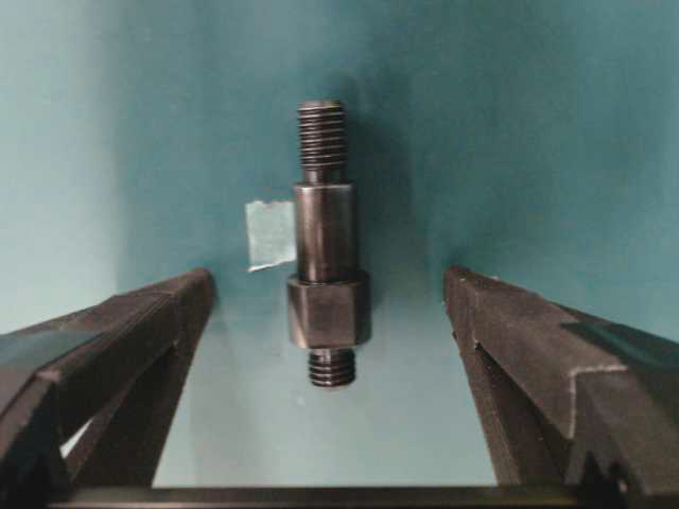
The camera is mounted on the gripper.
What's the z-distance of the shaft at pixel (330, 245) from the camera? 152 mm.
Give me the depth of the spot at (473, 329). 142 mm.
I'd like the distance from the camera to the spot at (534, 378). 102 mm.
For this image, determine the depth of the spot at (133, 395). 128 mm.
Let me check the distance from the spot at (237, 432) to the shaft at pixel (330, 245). 60 mm.
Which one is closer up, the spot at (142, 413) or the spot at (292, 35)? The spot at (142, 413).
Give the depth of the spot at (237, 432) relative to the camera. 179 mm.
